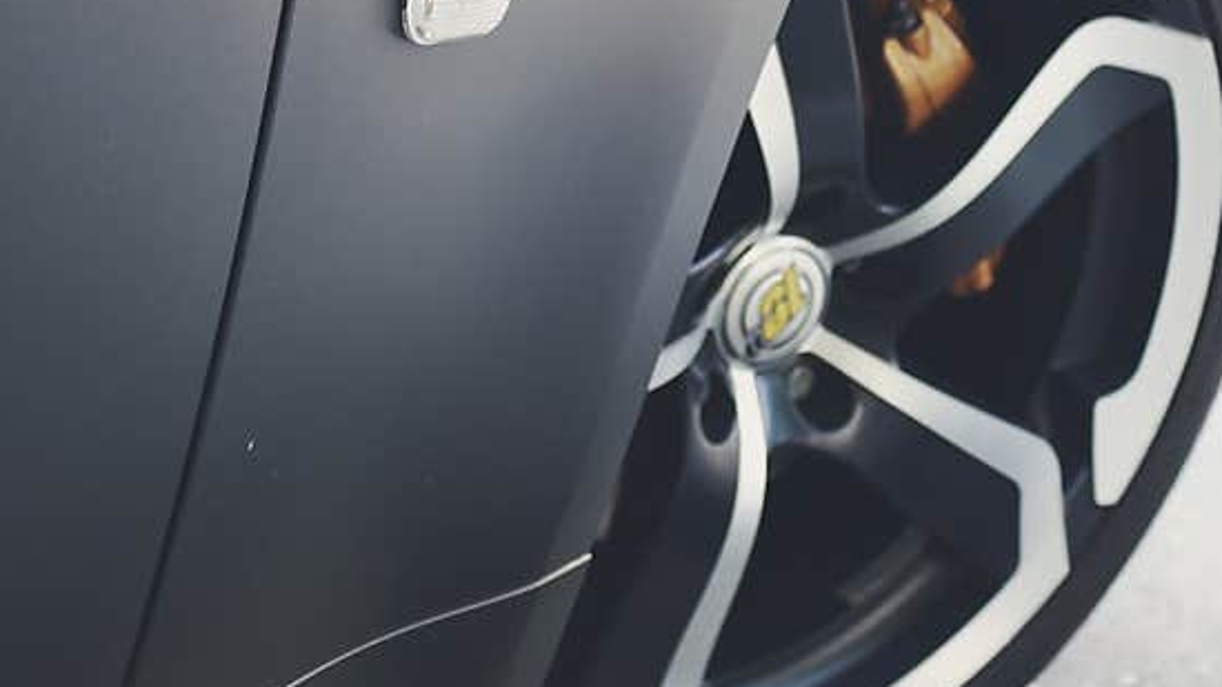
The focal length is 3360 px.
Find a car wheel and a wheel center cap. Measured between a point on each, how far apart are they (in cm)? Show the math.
Car wheel: pixel (927, 312), depth ≈ 198.4 cm
Wheel center cap: pixel (774, 301), depth ≈ 174.9 cm
Difference across the image ≈ 8.0 cm
Depth difference = 198.4 − 174.9 = 23.5 cm
Straight-line distance = √(difference across the image² + depth difference²) = √(8.0² + 23.5²) = 24.8 cm
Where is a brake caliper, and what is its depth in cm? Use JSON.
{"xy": [923, 63], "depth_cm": 187.9}
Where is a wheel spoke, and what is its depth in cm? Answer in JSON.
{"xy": [945, 663], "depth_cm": 188.9}
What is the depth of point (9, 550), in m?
1.364
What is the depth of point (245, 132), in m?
1.377
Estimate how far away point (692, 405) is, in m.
1.745
